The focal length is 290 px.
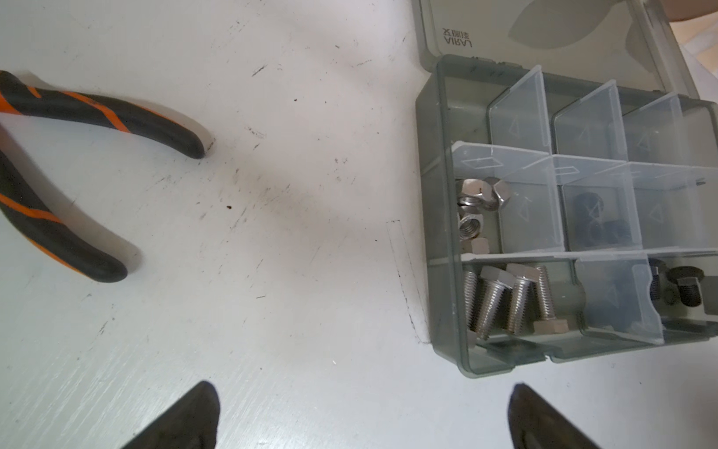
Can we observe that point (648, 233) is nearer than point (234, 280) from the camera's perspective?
No

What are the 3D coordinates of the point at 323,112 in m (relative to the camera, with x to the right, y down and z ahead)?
(-0.027, -0.078, 0.225)

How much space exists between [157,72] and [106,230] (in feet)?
0.34

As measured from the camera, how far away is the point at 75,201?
0.578 feet

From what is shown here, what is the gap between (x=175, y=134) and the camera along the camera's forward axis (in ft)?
0.59

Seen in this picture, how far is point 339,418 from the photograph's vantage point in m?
0.19

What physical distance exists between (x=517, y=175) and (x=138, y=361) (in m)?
0.28

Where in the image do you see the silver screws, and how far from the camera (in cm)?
(520,304), 21.8 cm

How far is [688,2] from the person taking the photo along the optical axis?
35.3 centimetres

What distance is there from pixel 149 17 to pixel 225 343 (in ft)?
0.69

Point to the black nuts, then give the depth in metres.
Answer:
(594,226), 0.238 metres

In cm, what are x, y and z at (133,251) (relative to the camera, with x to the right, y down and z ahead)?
(-13.5, 1.5, 17.8)

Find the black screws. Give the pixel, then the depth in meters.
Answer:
(681,286), 0.272 meters

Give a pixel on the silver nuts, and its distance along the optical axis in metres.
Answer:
(478,201), 0.213 metres

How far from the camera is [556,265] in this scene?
9.89 inches

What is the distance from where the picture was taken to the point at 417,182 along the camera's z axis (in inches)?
9.23

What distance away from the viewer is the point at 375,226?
8.64 inches

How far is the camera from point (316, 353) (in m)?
0.19

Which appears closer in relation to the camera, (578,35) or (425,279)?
(425,279)

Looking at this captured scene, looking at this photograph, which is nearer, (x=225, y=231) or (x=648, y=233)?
(x=225, y=231)

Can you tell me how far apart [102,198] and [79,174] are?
0.02m
